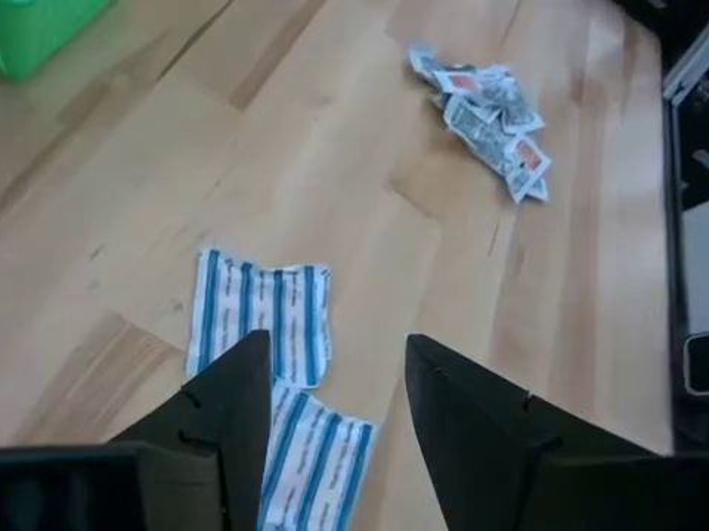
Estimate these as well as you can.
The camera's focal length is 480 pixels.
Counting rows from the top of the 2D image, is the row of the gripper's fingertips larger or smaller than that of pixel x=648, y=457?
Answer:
Smaller.
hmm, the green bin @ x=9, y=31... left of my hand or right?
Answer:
Left.
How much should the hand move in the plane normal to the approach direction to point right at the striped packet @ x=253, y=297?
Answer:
Left: 3.2 centimeters, down: 3.0 centimeters.
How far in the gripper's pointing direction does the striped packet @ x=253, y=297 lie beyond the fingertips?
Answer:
10.2 centimeters.
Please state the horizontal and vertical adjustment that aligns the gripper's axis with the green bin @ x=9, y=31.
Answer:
Left: 11.9 centimeters, up: 7.9 centimeters.
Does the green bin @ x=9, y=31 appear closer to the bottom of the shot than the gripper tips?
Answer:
No.
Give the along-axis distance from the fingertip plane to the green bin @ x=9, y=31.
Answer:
9.9 centimeters.
